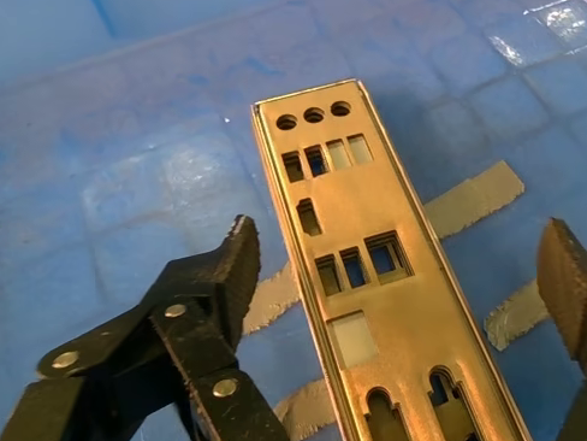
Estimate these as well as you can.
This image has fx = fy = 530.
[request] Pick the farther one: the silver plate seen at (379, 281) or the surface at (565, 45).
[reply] The surface at (565, 45)
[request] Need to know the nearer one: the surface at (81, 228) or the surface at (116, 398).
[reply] The surface at (116, 398)
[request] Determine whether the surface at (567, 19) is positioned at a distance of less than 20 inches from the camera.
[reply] Yes
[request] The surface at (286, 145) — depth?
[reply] Approximately 7.9 inches
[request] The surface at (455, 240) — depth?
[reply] Approximately 7.6 inches
